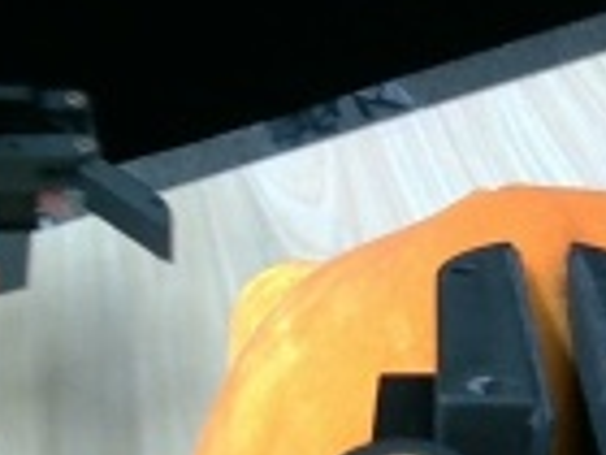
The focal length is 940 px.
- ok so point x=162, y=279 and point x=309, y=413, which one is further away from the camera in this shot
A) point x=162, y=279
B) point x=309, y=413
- A) point x=162, y=279
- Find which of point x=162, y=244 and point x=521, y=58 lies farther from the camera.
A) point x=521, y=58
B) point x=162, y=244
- A) point x=521, y=58
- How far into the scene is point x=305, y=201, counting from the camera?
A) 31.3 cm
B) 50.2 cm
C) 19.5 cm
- B) 50.2 cm
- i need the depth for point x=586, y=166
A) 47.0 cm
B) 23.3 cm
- A) 47.0 cm
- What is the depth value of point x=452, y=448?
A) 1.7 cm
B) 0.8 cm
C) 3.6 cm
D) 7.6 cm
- D) 7.6 cm
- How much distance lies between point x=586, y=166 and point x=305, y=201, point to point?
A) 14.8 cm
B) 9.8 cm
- A) 14.8 cm
